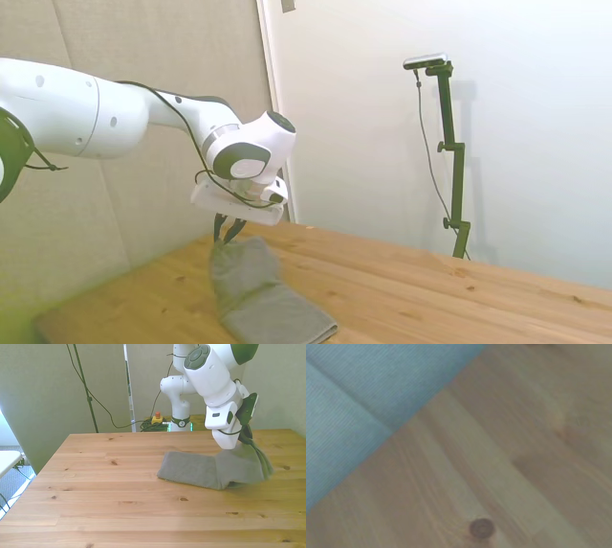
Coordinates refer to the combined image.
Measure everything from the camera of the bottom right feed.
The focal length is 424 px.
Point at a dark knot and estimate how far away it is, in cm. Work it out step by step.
Pixel: (482, 528)
Edge pixels: (482, 518), (482, 539)
Size in the image = 539 - 518 = 21 px
Actual size ≈ 2.0 cm
Depth = focal length × actual size / size in the image = 424 × 2.0 / 21 = 40.4 cm
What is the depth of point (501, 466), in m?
0.397
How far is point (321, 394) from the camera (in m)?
0.461
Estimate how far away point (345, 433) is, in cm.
49.9
